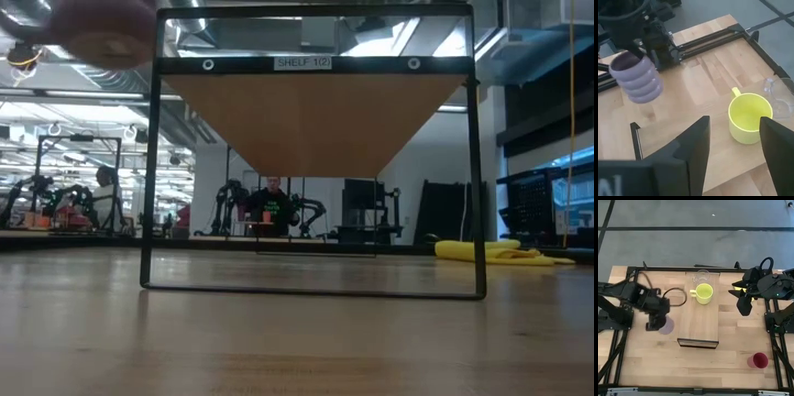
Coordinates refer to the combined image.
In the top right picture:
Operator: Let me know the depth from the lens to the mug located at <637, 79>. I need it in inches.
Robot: about 15.2 inches
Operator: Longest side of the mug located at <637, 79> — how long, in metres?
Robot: about 0.126 metres
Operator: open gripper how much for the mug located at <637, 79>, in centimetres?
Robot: about 8.7 centimetres
